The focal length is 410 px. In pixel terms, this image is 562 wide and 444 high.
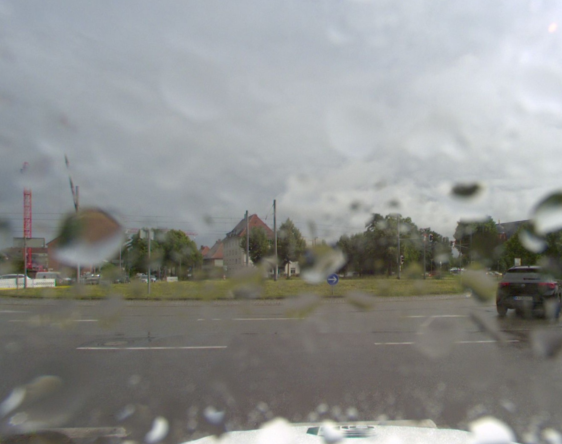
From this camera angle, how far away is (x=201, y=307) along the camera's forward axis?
1606cm

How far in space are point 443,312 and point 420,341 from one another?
5.32 m

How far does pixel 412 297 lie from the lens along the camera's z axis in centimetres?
1799

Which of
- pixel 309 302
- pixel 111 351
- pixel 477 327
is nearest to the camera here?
pixel 111 351

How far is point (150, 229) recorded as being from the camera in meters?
20.9

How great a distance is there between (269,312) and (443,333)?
6.55m

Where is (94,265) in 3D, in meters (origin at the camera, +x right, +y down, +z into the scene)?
(-19.20, 4.71, 46.11)

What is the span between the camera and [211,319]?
12381 mm

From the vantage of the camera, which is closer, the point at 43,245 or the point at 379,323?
the point at 379,323

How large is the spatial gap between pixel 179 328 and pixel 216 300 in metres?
7.76

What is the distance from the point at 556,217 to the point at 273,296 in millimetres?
54946

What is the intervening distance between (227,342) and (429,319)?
606 cm

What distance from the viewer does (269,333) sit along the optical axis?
9.37 meters

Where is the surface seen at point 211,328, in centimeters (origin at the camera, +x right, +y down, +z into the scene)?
(-170, 265, 1048)

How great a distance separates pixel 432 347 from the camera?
285 inches

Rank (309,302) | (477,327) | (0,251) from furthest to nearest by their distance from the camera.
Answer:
(309,302) → (477,327) → (0,251)

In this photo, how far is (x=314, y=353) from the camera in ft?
23.5

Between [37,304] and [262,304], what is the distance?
9.97 meters

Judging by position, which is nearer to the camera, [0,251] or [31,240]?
[0,251]

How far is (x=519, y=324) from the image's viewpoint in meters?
11.0

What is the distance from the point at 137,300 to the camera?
19.5 m

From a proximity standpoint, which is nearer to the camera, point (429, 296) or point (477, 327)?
point (477, 327)

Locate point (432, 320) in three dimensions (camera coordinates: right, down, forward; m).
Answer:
(4.19, 2.65, 10.67)
